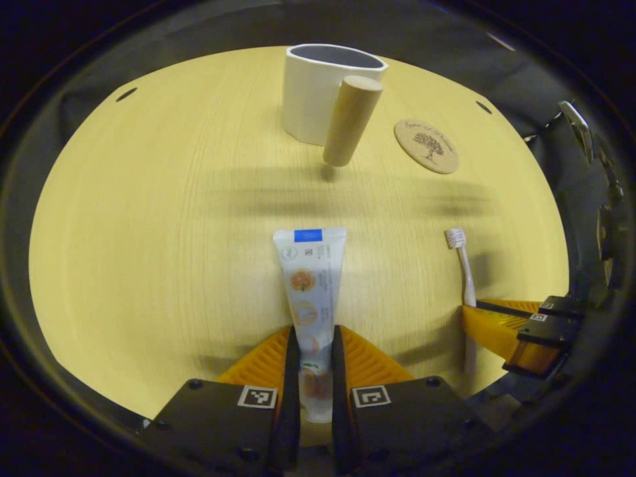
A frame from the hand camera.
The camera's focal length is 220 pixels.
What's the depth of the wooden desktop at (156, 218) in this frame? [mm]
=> About 134 mm.
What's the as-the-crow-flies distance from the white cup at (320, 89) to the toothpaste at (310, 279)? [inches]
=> roughly 6 in
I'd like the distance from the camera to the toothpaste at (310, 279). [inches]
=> Looks like 5 in.
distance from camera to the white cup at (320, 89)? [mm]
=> 104 mm.
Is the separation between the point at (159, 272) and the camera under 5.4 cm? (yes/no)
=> No
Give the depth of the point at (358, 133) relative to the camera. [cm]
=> 10 cm or so.
